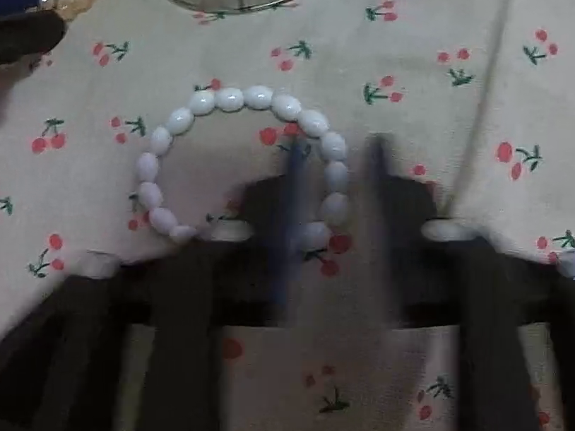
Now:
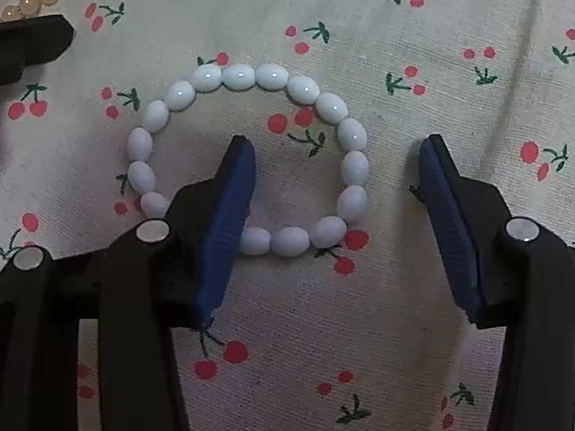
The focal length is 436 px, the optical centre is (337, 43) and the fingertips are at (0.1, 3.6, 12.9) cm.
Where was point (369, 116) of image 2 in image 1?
[349, 126]
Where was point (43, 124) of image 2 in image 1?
[63, 154]
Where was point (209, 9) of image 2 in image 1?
[203, 41]
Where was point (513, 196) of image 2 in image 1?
[492, 195]
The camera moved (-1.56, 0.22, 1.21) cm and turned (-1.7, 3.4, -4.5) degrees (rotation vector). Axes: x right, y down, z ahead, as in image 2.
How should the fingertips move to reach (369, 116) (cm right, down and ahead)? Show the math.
Match in image 1: (349, 126)
Lens distortion: small
Corrected for the turn = (349, 126) rotated by (1.7, -3.4, 4.5) degrees = (317, 112)
Parallax in x = 317 - 369 = -52 px
Pixels from centre = 317 - 337 = -20 px
Depth = (focal length * move right - pixels from centre * move ahead) / parallax = (436 * (-1.56) - (-20) * 1.21) / (-52) = (-680.16 - (-24.2)) / (-52) = -655.96 / (-52) = 12.6 cm
Right of the camera = (x - centre x) * depth / focal length = (369 - 337) * 12.6 / 436 = 0.9 cm
Down from the camera = (y - centre y) * depth / focal length = (116 - 43) * 12.6 / 436 = 2.1 cm
Offset = (right, down, depth) - fingertips = (0.9, 2.1, 12.6) - (0.1, 3.6, 12.9) = (0.8, -1.5, -0.3) cm
Between the fingers? maybe
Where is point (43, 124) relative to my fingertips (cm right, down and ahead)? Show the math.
Match in image 1: (63, 154)
Lens distortion: too large to triangulate
Depth by eye: about 11.4 cm
Right of the camera: about -9.4 cm
Down from the camera: about 2.6 cm
Offset = (right, down, depth) - fingertips = (-9.4, 2.6, 11.4) - (0.1, 3.6, 12.9) = (-9.5, -1.0, -1.5) cm
Between the fingers? no
